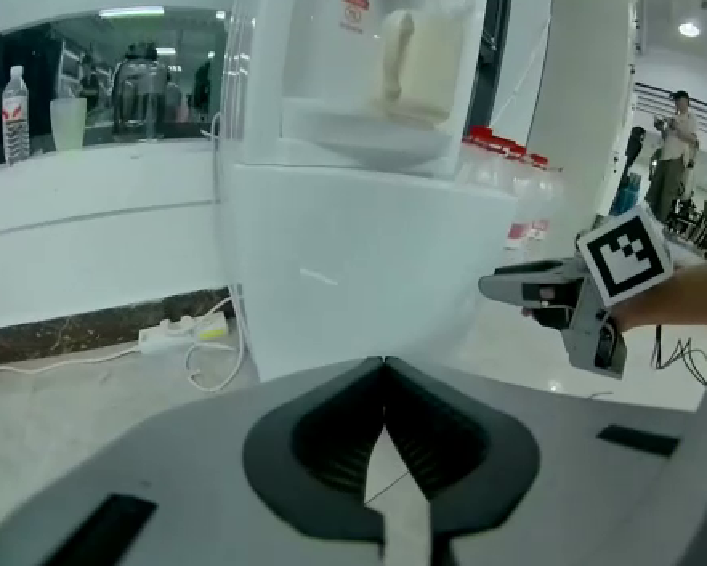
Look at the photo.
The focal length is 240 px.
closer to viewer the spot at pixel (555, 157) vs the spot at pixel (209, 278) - The spot at pixel (209, 278)
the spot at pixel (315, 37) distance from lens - 6.0 in
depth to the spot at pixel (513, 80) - 32.5 in
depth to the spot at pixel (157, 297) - 17.4 in
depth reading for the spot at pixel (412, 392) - 2.9 in
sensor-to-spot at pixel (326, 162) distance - 8.1 in
